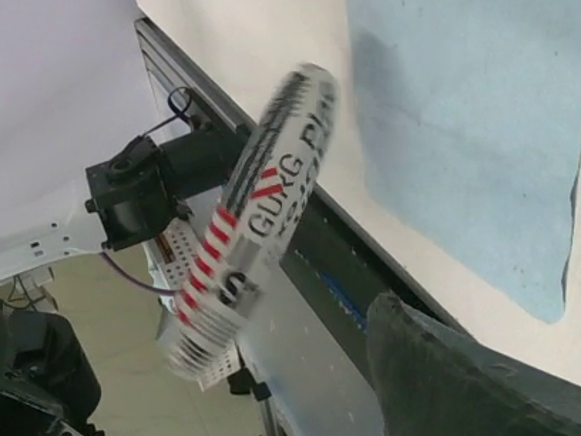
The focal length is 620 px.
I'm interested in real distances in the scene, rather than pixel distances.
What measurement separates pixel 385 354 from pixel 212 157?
470mm

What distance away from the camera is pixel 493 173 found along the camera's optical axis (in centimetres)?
26.1

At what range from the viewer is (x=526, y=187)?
0.810 ft

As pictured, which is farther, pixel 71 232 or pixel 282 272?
pixel 282 272

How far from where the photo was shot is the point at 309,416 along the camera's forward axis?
734mm

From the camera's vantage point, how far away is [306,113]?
0.292 metres

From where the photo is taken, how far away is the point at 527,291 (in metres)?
0.272

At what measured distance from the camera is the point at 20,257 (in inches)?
20.94

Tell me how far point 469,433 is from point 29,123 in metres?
0.819

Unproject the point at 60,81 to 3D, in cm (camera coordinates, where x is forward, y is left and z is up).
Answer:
(78.9, 31.3, 18.5)

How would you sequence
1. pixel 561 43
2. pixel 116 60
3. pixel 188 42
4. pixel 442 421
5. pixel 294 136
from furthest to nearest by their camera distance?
pixel 116 60
pixel 188 42
pixel 294 136
pixel 561 43
pixel 442 421

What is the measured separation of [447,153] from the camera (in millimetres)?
284

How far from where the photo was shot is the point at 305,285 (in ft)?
1.809

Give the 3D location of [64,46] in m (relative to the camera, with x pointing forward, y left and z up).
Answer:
(0.761, 0.295, 0.225)

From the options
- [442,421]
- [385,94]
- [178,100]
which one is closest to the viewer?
[442,421]

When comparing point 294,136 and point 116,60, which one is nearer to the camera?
point 294,136

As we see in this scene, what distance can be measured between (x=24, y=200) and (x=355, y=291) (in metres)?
0.612

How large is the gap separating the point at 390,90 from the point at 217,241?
0.110m

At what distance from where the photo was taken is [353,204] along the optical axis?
1.286ft

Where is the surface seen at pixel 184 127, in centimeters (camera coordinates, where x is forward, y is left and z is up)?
(70.7, 12.7, 10.6)

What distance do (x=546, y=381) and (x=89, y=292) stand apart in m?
3.340

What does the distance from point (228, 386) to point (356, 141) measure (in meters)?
2.685

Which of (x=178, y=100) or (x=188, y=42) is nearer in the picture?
(x=188, y=42)
